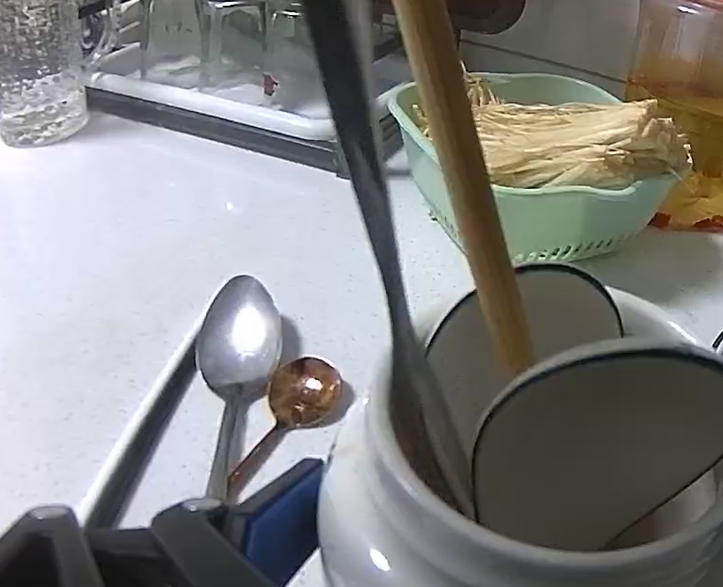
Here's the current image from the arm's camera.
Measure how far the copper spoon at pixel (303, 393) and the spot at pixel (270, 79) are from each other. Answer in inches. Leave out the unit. 10.9
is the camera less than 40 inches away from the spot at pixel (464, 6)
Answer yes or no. Yes.
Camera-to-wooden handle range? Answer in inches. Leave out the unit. 3.6
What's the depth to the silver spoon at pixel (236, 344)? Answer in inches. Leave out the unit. 11.9
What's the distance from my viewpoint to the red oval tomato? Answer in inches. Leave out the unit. Can't see any red oval tomato.
